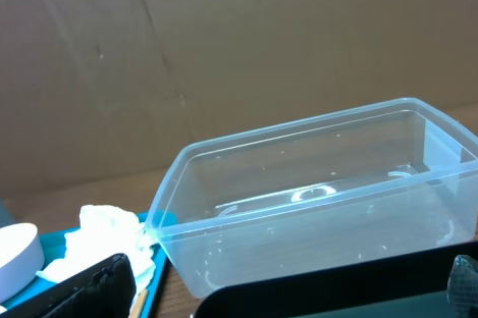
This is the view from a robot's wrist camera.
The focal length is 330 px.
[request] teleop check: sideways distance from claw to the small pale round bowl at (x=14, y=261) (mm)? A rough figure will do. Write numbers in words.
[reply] Left by three hundred eleven millimetres
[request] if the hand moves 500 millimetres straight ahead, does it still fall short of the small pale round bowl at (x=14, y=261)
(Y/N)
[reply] N
